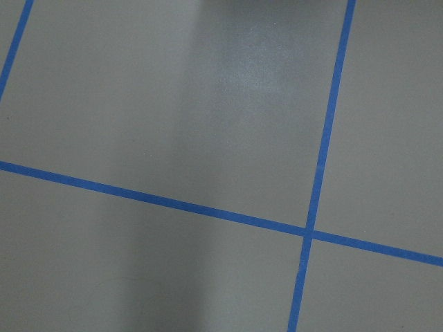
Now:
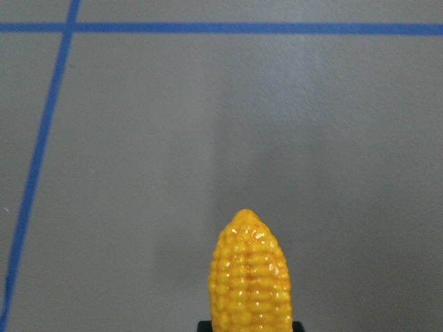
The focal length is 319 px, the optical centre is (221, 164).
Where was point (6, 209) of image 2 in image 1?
out of view
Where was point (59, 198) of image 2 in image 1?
out of view
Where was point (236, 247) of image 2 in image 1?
out of view
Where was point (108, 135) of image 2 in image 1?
out of view
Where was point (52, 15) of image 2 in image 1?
out of view
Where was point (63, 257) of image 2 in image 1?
out of view
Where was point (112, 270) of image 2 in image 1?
out of view
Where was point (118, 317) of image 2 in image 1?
out of view
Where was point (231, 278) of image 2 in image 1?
out of view
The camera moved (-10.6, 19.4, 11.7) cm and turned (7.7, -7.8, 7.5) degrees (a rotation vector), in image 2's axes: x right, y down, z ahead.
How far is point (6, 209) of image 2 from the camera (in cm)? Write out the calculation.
Match in image 1: out of view, so can't triangulate
Estimated depth ~ 26.5 cm
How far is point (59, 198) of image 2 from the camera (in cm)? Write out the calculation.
Match in image 1: out of view, so can't triangulate
Estimated depth ~ 26.0 cm
